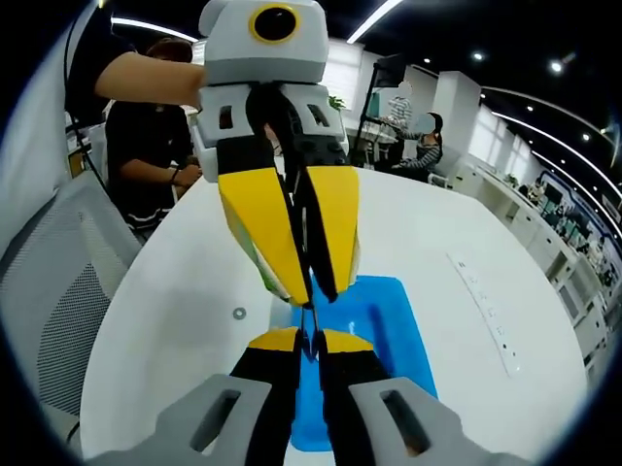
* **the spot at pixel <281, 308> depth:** 228 mm.
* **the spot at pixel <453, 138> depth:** 2973 mm.
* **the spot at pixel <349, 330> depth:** 214 mm.
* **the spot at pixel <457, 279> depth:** 310 mm.
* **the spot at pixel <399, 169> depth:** 1869 mm.
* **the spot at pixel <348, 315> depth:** 230 mm.
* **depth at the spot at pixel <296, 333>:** 98 mm.
